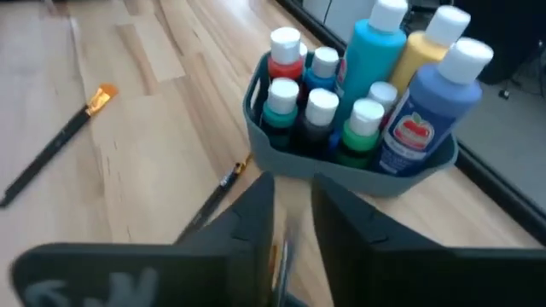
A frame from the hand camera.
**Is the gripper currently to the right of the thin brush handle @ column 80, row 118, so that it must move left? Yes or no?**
yes

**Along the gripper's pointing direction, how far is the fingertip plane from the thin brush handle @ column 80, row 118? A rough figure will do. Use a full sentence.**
For the fingertips to be even with the thin brush handle @ column 80, row 118, the arm must advance 9 inches.

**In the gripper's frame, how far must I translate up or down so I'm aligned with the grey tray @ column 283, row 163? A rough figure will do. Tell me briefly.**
Move the gripper 2 inches down.

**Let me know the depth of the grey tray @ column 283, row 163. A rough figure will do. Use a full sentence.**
Seen from the camera, the grey tray lies at a depth of 11 inches.

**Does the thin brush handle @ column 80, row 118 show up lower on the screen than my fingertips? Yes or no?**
No.

